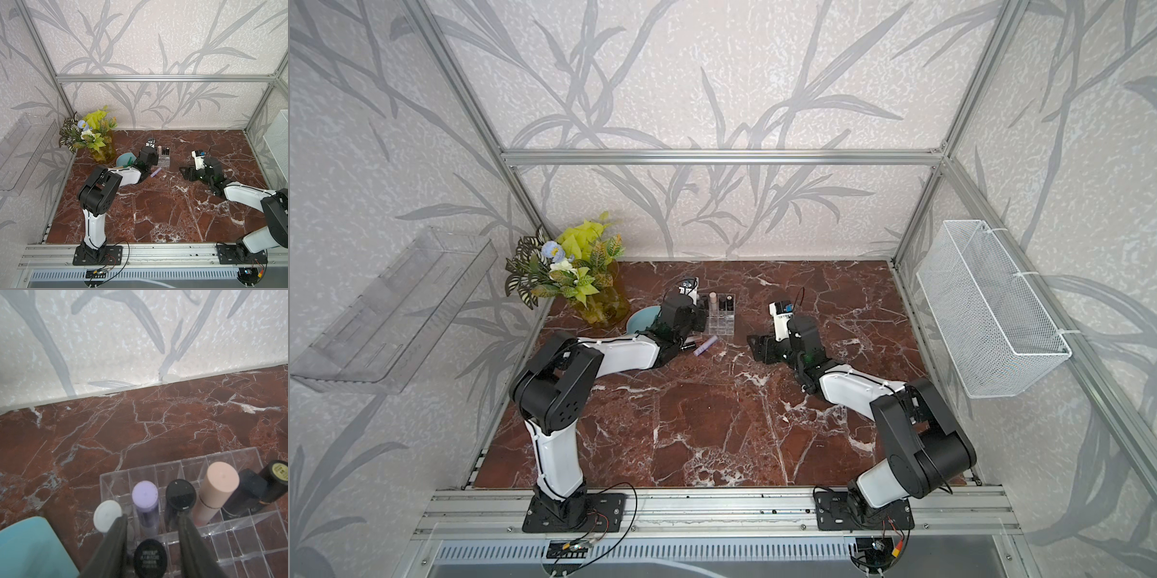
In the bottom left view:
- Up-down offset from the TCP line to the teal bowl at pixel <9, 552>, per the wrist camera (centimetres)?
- 9 cm down
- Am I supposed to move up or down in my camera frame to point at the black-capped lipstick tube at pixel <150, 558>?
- Down
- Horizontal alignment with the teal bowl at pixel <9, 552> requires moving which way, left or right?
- Left
